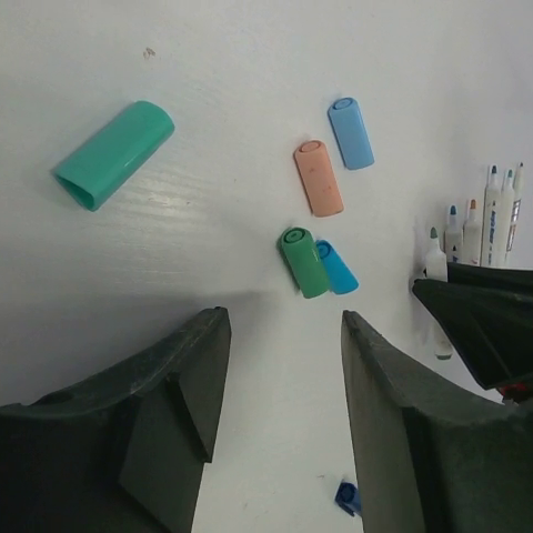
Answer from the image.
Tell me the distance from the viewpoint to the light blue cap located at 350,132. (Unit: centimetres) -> Roughly 18.6 centimetres.
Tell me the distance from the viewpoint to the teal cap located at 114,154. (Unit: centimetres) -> Roughly 10.5 centimetres.
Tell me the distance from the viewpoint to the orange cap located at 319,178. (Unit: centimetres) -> Roughly 17.3 centimetres.
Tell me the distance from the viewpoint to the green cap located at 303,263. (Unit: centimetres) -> Roughly 17.4 centimetres.
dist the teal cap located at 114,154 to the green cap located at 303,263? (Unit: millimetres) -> 87 millimetres or so.
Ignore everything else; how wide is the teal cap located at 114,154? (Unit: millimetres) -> I'd put it at 12 millimetres.
